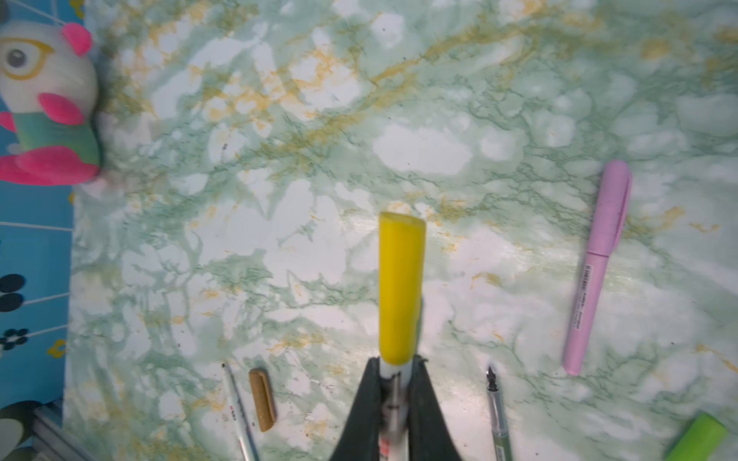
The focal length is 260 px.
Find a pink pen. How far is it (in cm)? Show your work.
Location: (611, 210)
Endpoints: (575, 375), (622, 161)
Size in the image = sqrt((622 - 575)^2 + (375 - 161)^2) = 219 px
True size ≈ 13.7 cm
Depth = focal length * true size / size in the image = 260 * 13.7 / 219 = 16.3 cm
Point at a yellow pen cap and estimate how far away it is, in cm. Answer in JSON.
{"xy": [401, 228], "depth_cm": 5.8}
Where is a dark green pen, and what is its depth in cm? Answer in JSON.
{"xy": [501, 436], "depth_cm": 18.9}
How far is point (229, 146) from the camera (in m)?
0.29
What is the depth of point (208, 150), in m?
0.30
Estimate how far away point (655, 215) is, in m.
0.17
